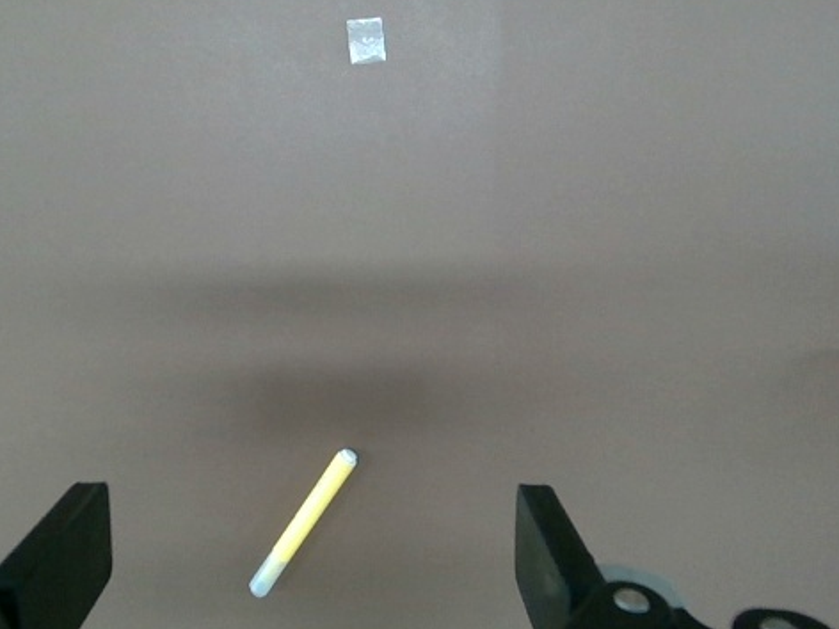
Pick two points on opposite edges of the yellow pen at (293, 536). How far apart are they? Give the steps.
Physical span ≈ 13.4 cm
Endpoints: (254, 594), (352, 450)
Span in pixels = √((352 − 254)² + (594 − 450)²) = 174 px
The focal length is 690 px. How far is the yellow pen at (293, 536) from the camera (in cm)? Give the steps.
Depth = focal length × physical span / span in pixels = 690 × 13.4 / 174 = 53.1 cm
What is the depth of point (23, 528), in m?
0.528
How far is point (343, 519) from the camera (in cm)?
52.4
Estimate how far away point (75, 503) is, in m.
0.138
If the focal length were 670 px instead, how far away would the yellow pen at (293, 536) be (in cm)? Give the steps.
Depth = focal length × physical span / span in pixels = 670 × 13.4 / 174 = 51.6 cm
